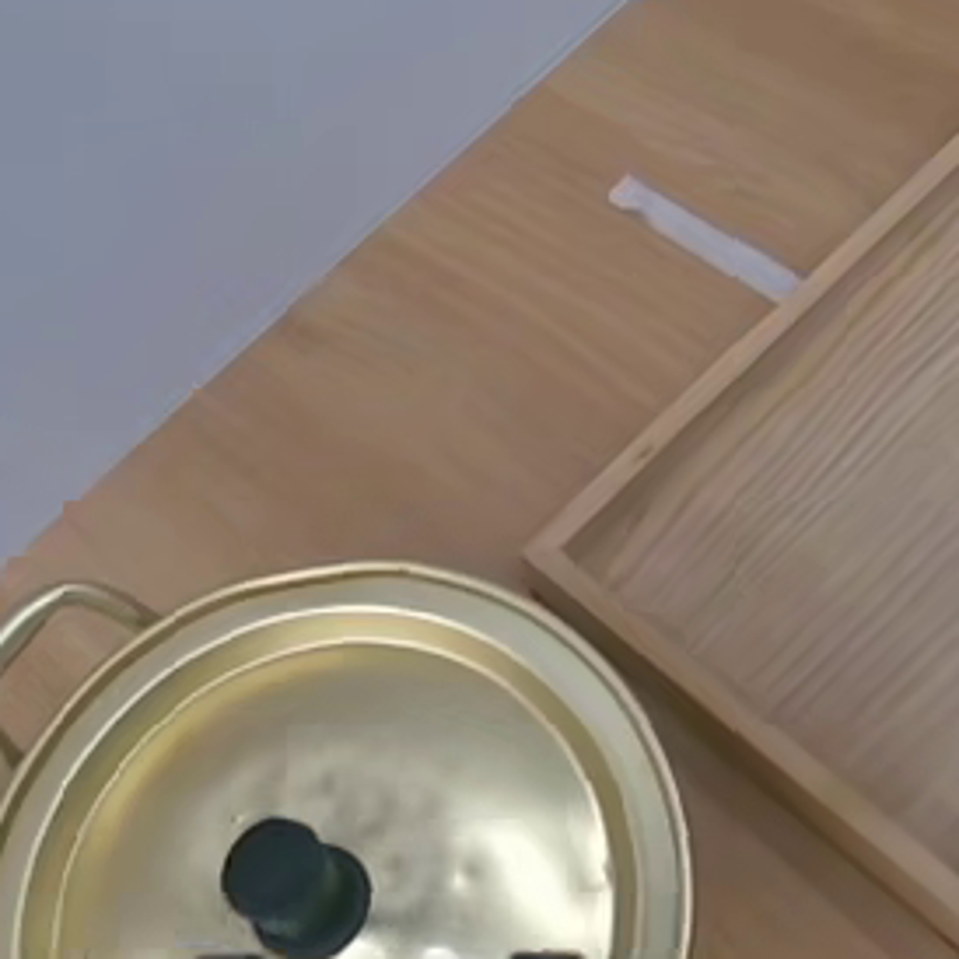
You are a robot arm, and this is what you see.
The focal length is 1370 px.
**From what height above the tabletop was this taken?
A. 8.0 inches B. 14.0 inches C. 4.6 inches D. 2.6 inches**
B.

